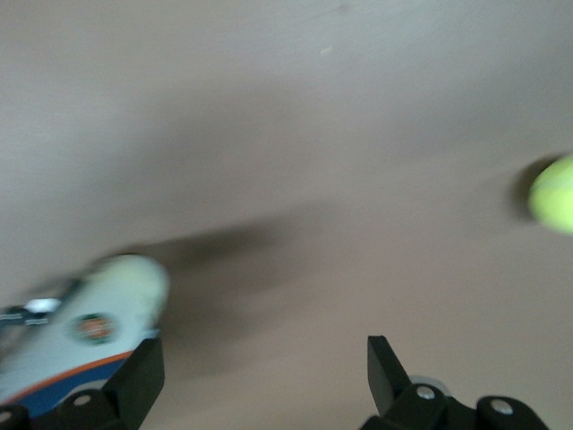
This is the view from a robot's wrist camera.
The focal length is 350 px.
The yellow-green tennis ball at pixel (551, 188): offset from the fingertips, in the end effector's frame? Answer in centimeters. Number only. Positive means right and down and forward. [24.2, -6.8, 14.2]
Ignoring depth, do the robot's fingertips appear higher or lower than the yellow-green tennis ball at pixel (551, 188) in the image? Lower.
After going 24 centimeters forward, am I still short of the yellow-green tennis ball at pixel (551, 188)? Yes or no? No.
